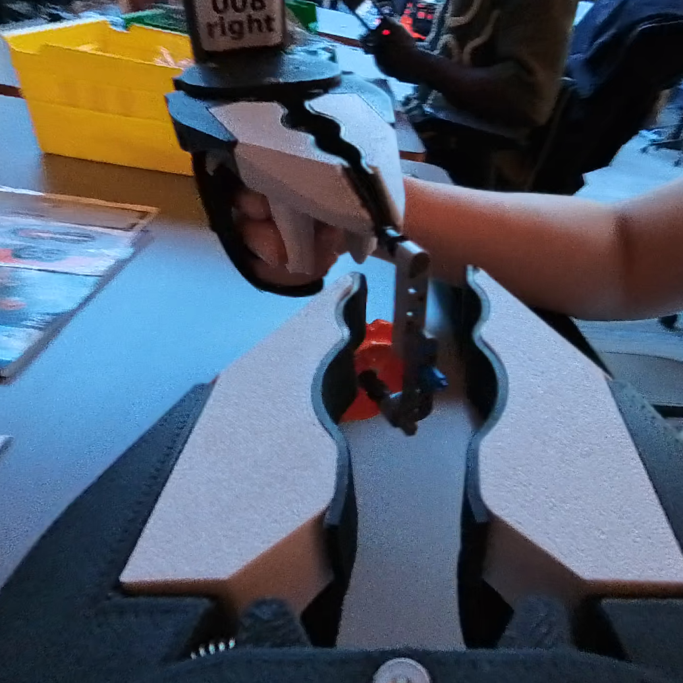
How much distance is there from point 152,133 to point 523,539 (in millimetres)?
557

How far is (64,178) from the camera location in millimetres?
517

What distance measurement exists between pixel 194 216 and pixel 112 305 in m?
0.155

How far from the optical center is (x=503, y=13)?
3.056 ft

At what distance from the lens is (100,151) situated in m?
0.553

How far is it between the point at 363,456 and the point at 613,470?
0.211m

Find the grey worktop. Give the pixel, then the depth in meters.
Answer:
(142, 334), 0.340 meters

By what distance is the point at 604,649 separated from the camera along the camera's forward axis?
0.057 m

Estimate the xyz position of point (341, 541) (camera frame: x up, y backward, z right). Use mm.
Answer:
(-27, -75, 1)

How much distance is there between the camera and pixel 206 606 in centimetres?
6.5

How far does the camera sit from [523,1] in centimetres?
90.6

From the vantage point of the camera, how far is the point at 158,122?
20.72 inches

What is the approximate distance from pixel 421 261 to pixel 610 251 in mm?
283

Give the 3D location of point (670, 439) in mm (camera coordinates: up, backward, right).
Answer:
(-15, -76, 51)

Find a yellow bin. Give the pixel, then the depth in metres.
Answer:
[94, 94], 0.515 metres

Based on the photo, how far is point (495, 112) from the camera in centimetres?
98.1

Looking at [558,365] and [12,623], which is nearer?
[12,623]
